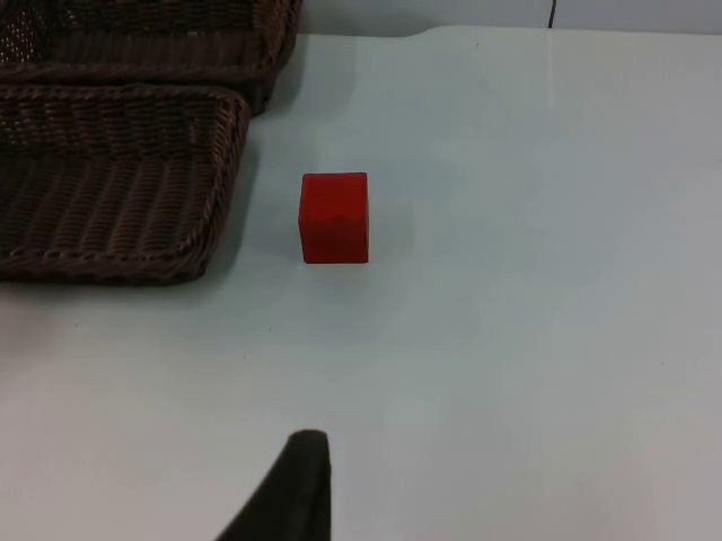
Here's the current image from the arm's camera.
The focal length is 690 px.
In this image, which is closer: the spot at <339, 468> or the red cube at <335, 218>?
The spot at <339, 468>
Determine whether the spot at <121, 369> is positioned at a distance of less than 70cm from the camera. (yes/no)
Yes
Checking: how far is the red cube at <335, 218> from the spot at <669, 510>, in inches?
10.8in
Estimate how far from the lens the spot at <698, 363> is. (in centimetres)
45.2cm
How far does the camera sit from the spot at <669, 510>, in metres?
0.390m
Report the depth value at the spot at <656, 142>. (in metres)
0.596m
